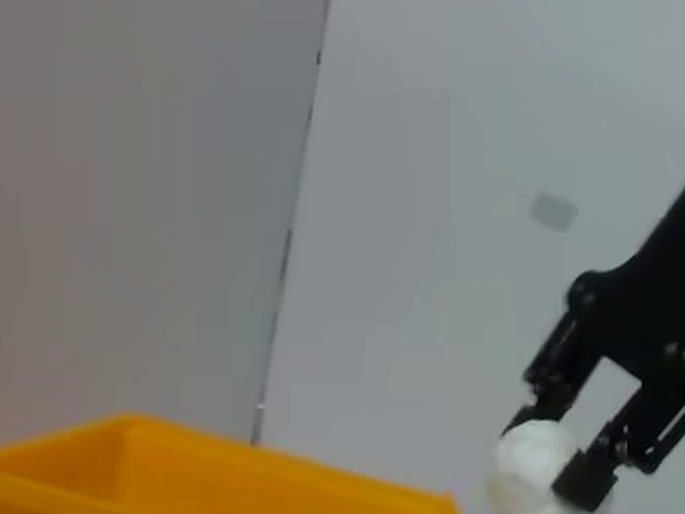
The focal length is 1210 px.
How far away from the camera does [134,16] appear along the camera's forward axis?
0.693 metres

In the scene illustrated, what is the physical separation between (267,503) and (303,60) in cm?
39.8

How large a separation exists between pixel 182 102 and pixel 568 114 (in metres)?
0.281

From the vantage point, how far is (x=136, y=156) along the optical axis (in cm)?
72.0

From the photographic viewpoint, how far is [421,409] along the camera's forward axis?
35.72 inches

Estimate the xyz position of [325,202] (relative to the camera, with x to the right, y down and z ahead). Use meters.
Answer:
(-0.013, -0.042, 0.929)

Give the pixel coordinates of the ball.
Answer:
(538, 485)

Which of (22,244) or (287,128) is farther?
(287,128)

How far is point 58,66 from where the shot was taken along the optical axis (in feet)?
2.093

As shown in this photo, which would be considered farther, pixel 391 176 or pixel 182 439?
pixel 391 176

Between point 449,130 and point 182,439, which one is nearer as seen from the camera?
point 182,439

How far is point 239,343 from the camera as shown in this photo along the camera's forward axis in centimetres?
89.0

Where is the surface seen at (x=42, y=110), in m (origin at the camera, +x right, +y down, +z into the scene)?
(-0.150, -0.073, 0.634)

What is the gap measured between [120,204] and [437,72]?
289mm

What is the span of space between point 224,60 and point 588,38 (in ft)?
0.849

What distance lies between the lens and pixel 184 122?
0.760 meters

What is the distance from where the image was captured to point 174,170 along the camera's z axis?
76.1 centimetres

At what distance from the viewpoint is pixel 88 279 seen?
0.697 meters
